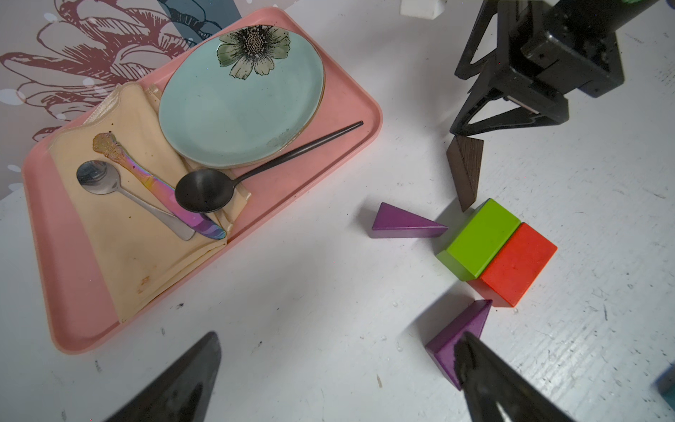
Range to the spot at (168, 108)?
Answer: Roughly 28.2 cm from the viewpoint.
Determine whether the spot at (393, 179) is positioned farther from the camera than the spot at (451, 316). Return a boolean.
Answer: True
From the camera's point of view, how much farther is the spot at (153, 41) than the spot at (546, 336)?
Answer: Estimated 11.4 cm.
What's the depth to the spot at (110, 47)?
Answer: The spot at (110, 47) sits about 28.7 cm away.
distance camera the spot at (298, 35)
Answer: 29.8 cm.
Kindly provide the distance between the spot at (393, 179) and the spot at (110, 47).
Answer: Around 37.2 cm.
